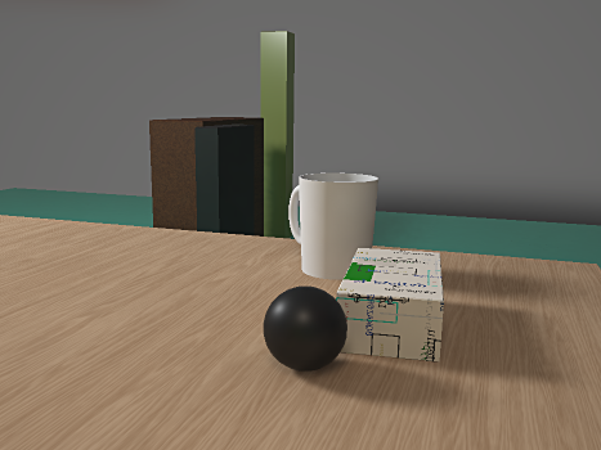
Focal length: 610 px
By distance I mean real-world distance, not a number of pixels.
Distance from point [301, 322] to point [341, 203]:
9.5 inches
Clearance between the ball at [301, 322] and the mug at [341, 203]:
7.4 inches
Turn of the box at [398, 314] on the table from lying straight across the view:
79°
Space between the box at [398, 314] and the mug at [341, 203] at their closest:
1.9 inches
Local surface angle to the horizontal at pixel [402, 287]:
0°
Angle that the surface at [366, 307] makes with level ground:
90°
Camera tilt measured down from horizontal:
11°
